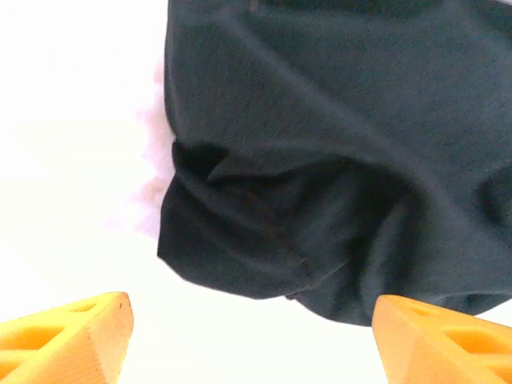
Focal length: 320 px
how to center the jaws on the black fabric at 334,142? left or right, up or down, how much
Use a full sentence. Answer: For a straight-on approach to the black fabric, shift the end effector 33 millimetres to the right and 35 millimetres up.
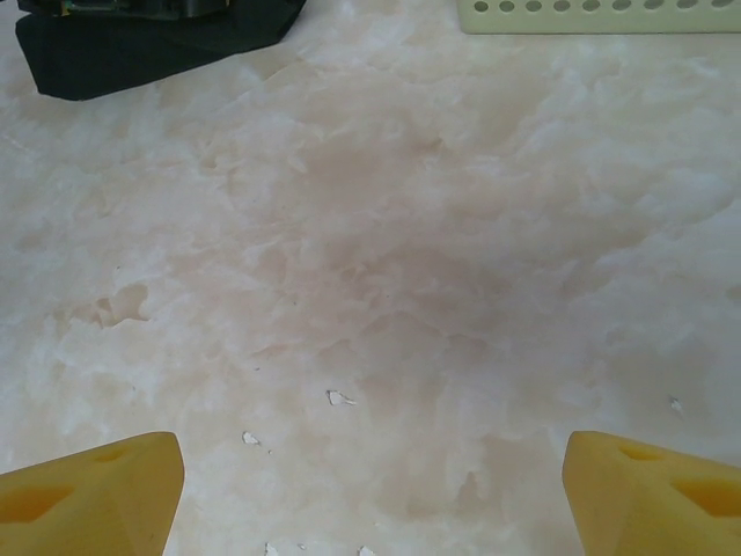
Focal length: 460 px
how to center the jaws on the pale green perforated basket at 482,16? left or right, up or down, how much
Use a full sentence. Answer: For a straight-on approach to the pale green perforated basket, shift the end effector 67 millimetres to the right and 98 millimetres up.
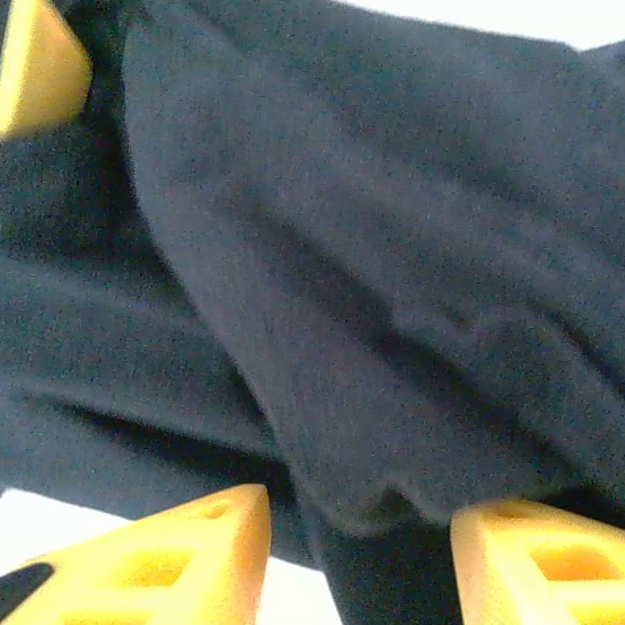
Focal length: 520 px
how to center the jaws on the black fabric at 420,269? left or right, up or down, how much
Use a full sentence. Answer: For a straight-on approach to the black fabric at 420,269, shift the end effector 10 millimetres to the right and 40 millimetres up.
